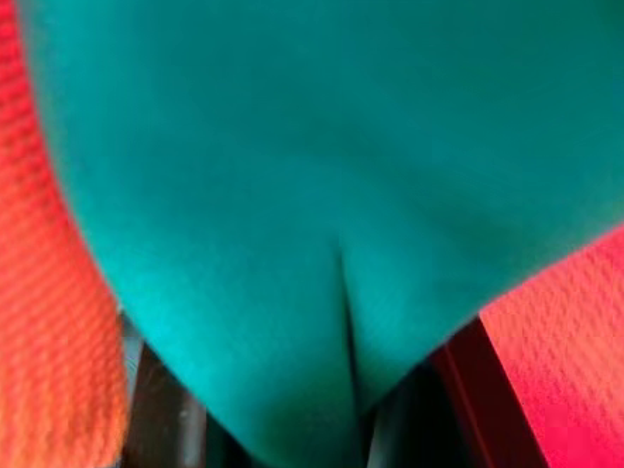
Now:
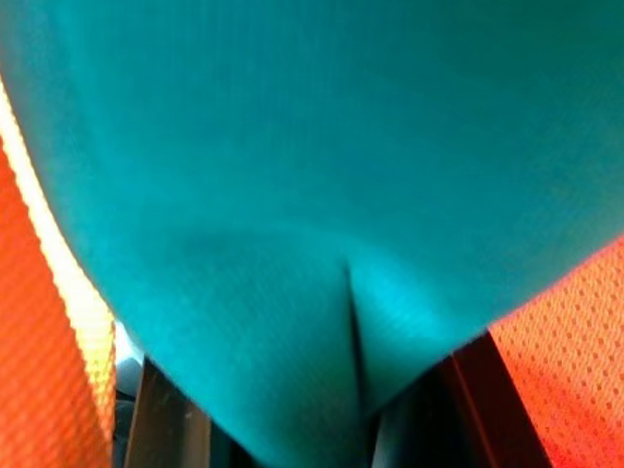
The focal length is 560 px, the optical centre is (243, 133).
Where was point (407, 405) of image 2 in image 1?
on the gripper
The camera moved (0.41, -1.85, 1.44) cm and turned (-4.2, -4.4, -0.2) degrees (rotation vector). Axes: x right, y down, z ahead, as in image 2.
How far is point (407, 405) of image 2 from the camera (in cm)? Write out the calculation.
In image 1: it moves with the camera, so can't triangulate
Estimated depth ≈ 6.2 cm
